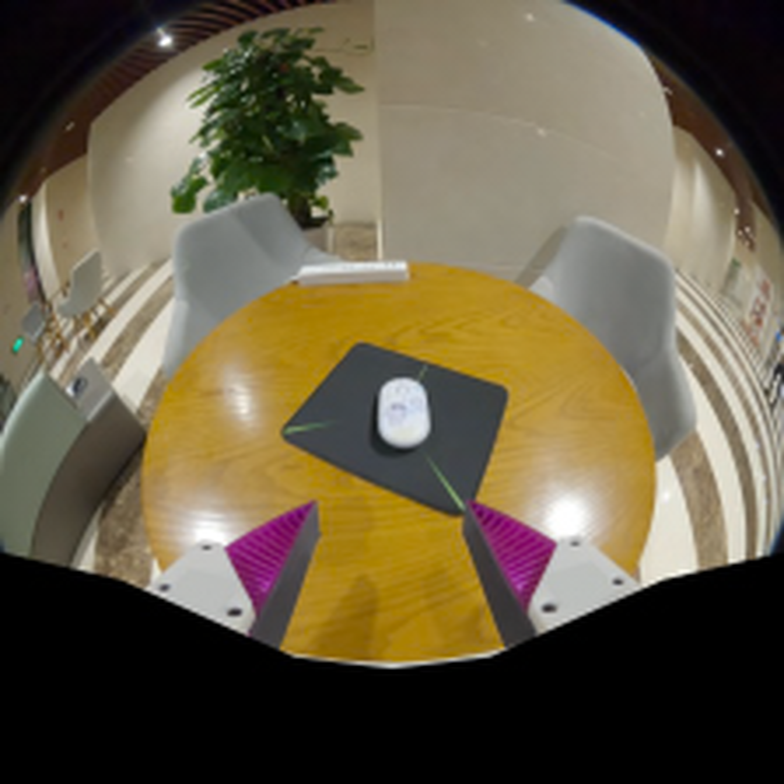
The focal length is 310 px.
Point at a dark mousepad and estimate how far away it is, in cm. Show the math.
Position in the image: (337, 425)
Endpoints: (313, 395), (489, 454)
Apparent size = √((489 - 313)² + (454 - 395)²) = 186 px
Actual size ≈ 24.1 cm
Depth = focal length · actual size / apparent size = 310 · 24.1 / 186 = 40.2 cm
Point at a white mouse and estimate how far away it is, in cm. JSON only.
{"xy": [404, 414], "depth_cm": 35.3}
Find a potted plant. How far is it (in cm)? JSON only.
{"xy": [295, 138], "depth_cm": 93.3}
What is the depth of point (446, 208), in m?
0.920
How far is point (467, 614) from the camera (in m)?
0.227
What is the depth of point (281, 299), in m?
0.596
